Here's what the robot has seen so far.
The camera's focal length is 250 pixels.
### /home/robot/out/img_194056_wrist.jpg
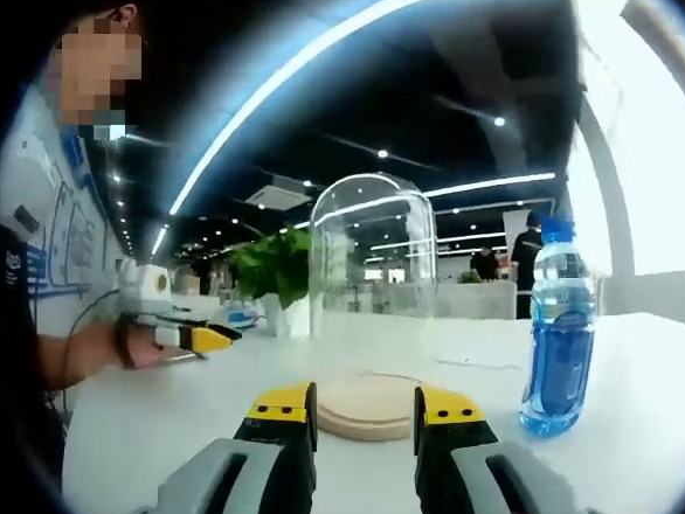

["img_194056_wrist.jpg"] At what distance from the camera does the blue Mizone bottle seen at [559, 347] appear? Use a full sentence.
From where the picture was taken, the blue Mizone bottle seen at [559, 347] is about 0.14 m away.
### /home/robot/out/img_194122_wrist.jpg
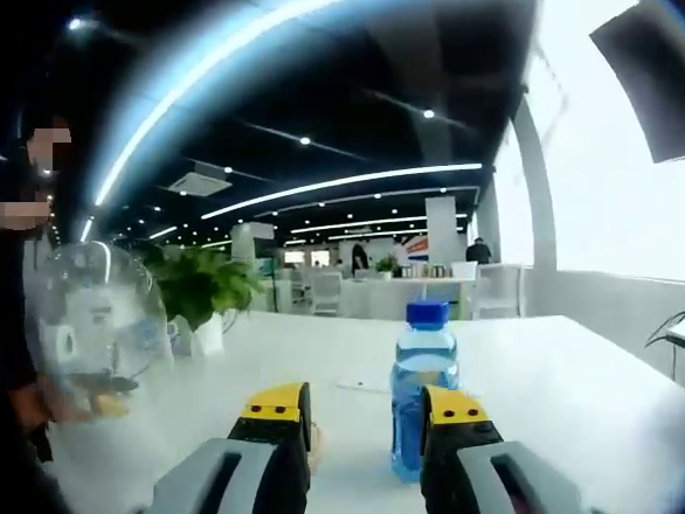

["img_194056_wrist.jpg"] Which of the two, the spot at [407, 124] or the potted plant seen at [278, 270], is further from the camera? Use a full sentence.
Of the spot at [407, 124] and the potted plant seen at [278, 270], the camera is farther from the spot at [407, 124].
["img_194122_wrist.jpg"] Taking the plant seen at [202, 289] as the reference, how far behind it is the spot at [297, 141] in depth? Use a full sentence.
The spot at [297, 141] is farther from the camera than the plant seen at [202, 289] by 2.57 m.
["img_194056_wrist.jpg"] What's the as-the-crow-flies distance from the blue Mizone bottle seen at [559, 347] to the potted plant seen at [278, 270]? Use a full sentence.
The 3D distance between the blue Mizone bottle seen at [559, 347] and the potted plant seen at [278, 270] comes to 0.59 m.
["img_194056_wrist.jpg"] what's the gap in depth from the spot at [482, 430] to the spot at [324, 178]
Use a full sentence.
The extra depth of the spot at [324, 178] over the spot at [482, 430] is 3.79 m.
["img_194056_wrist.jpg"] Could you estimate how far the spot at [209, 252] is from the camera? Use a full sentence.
The distance from the camera to the spot at [209, 252] is 4.81 m.
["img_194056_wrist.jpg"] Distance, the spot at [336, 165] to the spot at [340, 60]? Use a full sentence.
The 3D distance between the spot at [336, 165] and the spot at [340, 60] comes to 1.81 m.
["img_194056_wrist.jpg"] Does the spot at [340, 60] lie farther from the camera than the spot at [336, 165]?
no
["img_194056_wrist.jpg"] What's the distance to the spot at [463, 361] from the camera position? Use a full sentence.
From where the picture was taken, the spot at [463, 361] is about 0.40 m away.
